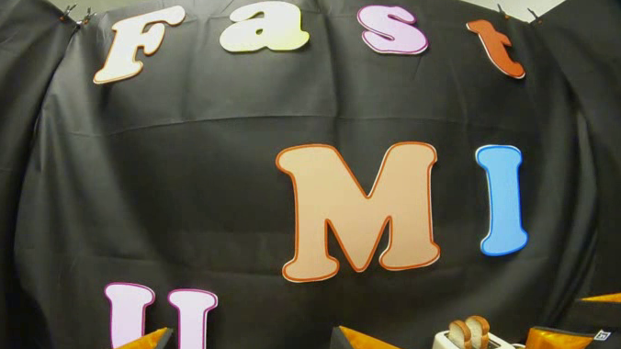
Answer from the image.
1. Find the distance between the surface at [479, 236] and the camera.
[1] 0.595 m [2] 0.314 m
1
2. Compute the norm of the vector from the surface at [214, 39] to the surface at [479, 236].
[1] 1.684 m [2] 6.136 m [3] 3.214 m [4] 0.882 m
4
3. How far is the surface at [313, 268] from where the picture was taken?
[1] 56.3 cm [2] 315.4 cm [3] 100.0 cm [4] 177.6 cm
1
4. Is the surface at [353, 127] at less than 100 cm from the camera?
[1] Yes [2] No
1
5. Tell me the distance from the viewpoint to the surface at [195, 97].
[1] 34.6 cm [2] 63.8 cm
2
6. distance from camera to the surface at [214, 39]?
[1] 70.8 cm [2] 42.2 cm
1
